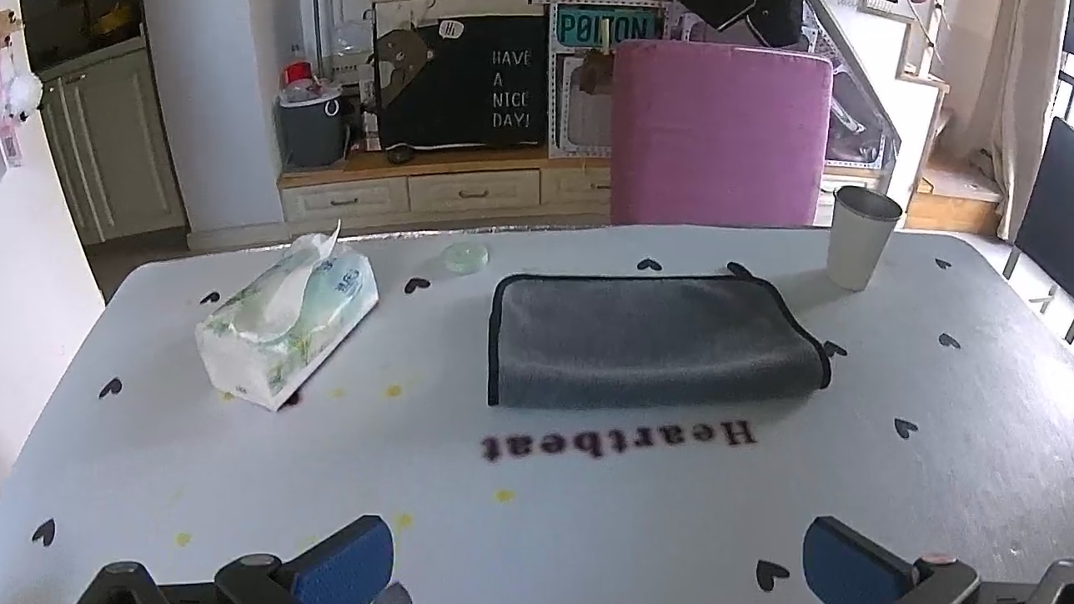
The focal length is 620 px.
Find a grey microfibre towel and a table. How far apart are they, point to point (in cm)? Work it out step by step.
Grey microfibre towel: pixel (649, 344), depth ≈ 56.5 cm
Table: pixel (182, 460), depth ≈ 43.8 cm
Gap across the image ≈ 41.0 cm
Depth gap = 56.5 - 43.8 = 12.7 cm
Distance = √(gap across the image² + depth gap²) = √(41.0² + 12.7²) = 42.9 cm
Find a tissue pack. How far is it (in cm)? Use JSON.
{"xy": [287, 323], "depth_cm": 48.6}
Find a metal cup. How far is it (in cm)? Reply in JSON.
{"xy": [860, 239], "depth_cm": 63.2}
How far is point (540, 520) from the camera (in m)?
0.430
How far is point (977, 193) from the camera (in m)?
2.441
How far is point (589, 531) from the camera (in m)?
0.426
